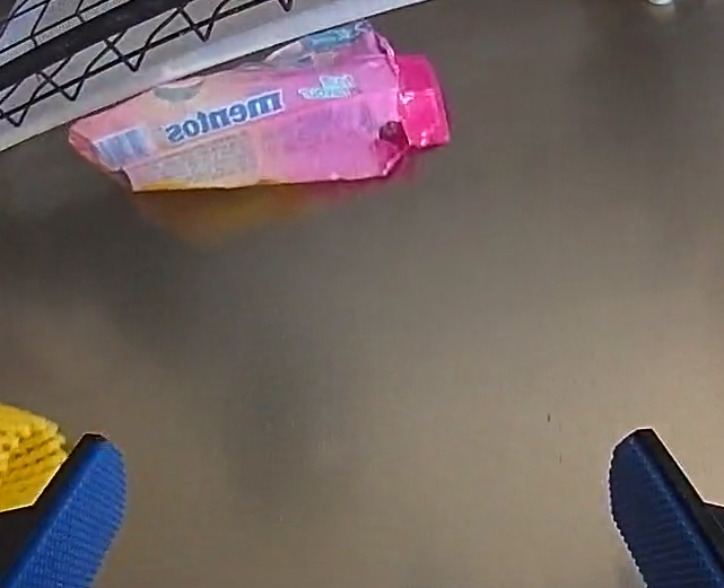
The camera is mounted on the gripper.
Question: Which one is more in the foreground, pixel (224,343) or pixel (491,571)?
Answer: Pixel (491,571)

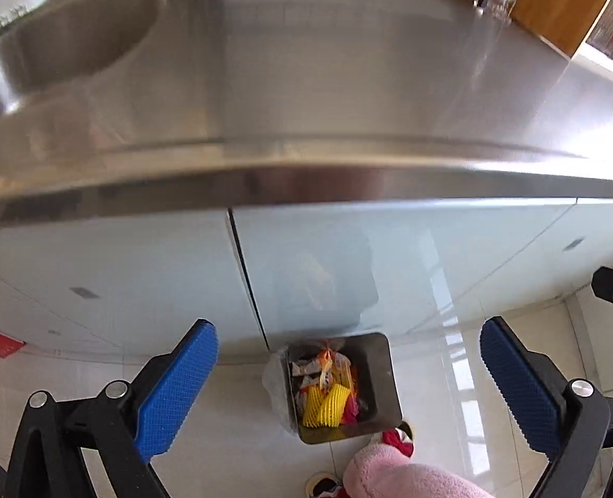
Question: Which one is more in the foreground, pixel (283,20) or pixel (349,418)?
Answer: Pixel (283,20)

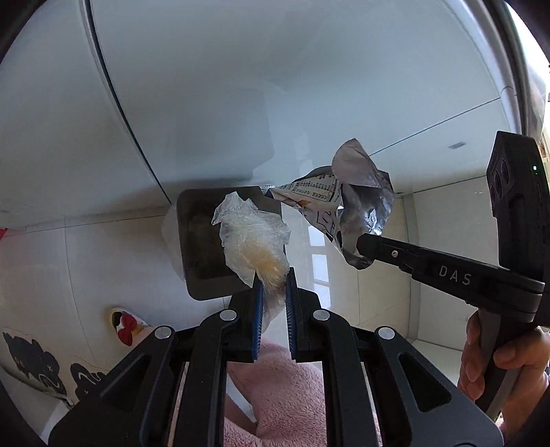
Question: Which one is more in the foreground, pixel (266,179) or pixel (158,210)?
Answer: Pixel (266,179)

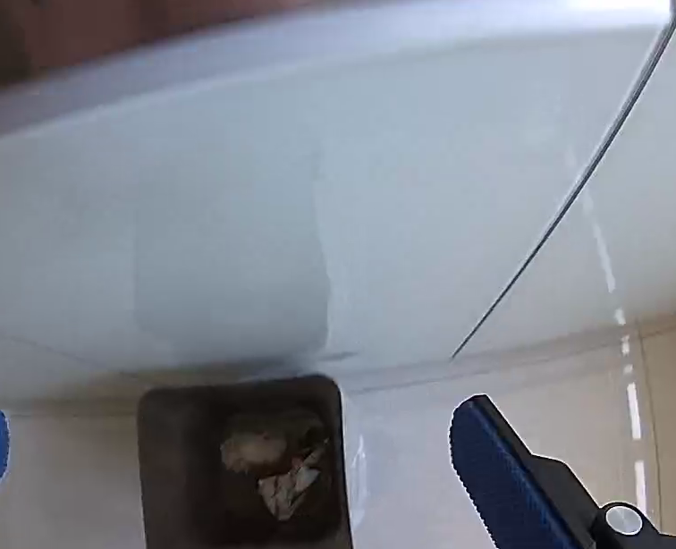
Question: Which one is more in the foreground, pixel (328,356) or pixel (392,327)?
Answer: Pixel (392,327)

